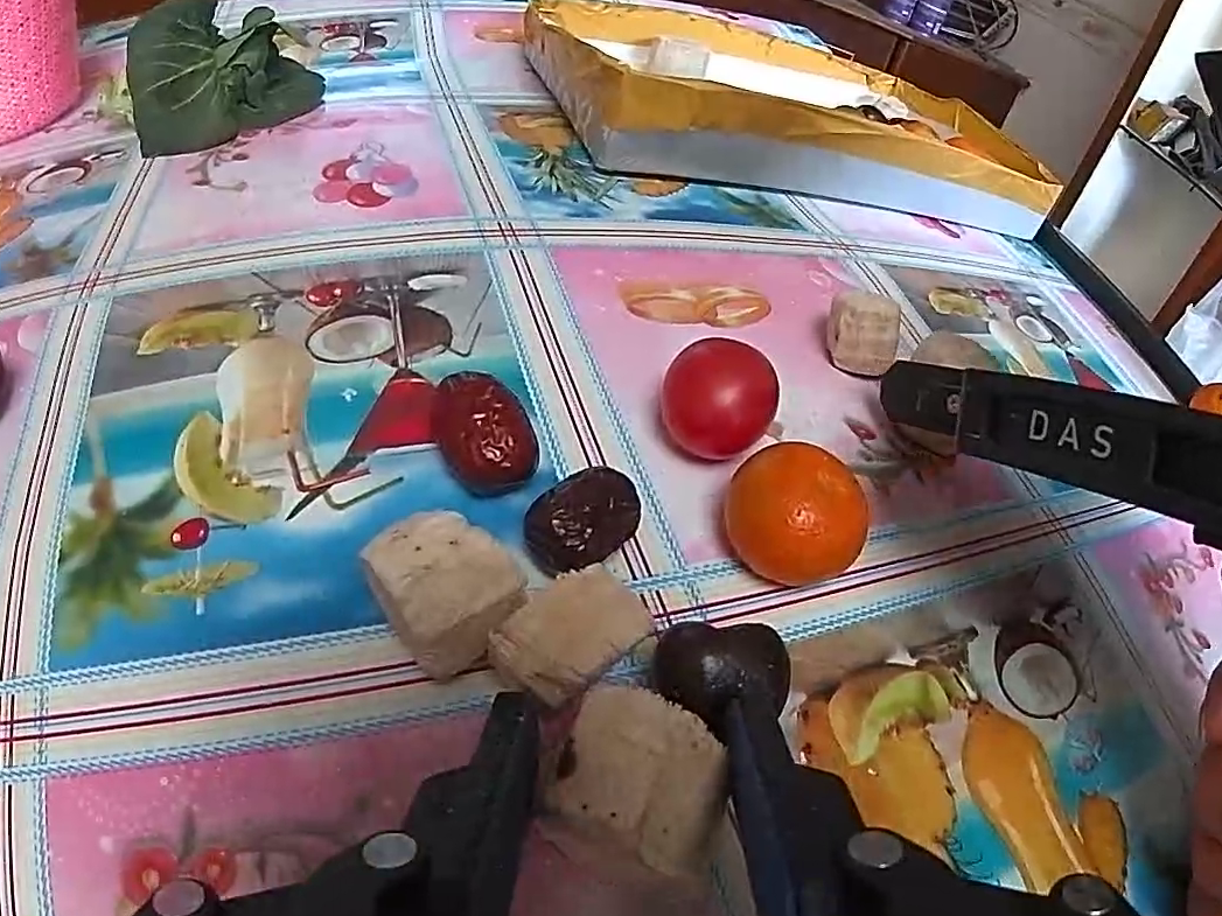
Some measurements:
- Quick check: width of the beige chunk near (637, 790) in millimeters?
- It measures about 26 millimetres.
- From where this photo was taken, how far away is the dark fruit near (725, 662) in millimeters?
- Its depth is about 128 millimetres.
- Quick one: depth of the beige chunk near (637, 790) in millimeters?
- Roughly 104 millimetres.
